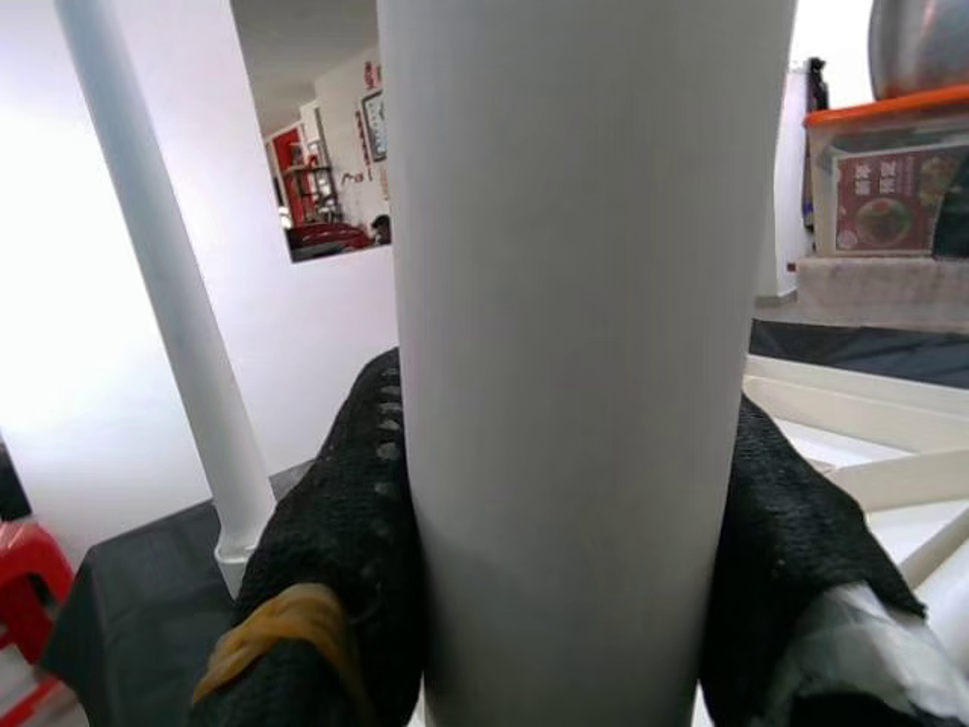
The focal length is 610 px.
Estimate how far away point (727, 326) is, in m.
0.054
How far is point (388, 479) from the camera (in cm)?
6.1
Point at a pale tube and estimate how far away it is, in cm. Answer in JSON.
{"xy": [580, 158], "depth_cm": 4.9}
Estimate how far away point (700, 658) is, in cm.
6.4
